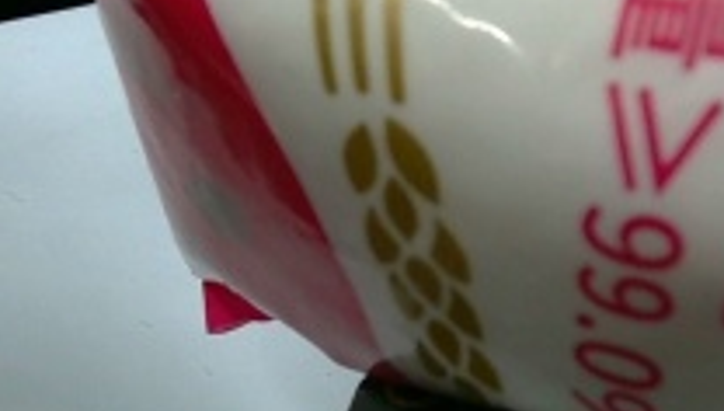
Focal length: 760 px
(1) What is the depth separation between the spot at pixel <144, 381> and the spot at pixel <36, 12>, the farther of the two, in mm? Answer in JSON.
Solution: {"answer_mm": 203}
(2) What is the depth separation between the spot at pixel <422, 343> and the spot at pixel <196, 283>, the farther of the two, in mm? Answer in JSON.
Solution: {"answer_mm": 189}
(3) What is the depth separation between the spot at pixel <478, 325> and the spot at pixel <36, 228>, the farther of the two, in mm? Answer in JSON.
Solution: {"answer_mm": 219}
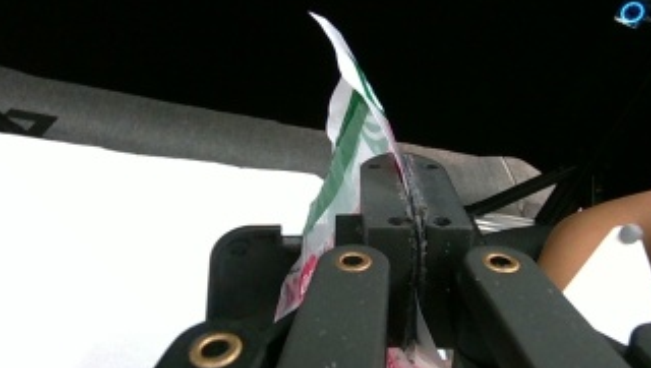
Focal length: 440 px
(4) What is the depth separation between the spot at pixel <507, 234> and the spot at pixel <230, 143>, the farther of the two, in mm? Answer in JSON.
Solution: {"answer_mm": 1028}
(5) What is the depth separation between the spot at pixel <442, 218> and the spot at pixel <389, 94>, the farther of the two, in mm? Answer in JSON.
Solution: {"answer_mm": 1333}
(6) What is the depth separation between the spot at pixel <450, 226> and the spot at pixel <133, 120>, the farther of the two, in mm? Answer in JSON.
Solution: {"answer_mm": 1396}
